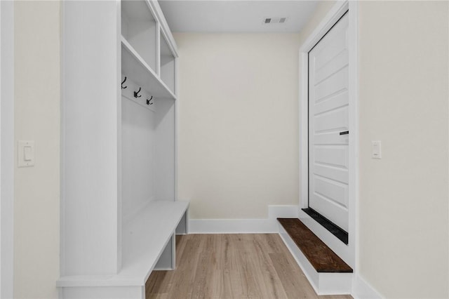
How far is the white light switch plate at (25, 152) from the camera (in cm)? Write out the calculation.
Opposite edges: (26, 140), (25, 167)
Actual size ≈ 11.1 cm
Size in the image = sqrt((26 - 25)^2 + (167 - 140)^2) = 27 px
Focal length ≈ 260 px
Depth = focal length * actual size / size in the image = 260 * 11.1 / 27 = 106.9 cm
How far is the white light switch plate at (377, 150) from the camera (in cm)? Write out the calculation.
Opposite edges: (376, 140), (376, 158)
Actual size ≈ 11.0 cm
Size in the image = 158 - 140 = 18 px
Depth = focal length * actual size / size in the image = 260 * 11.0 / 18 = 158.9 cm
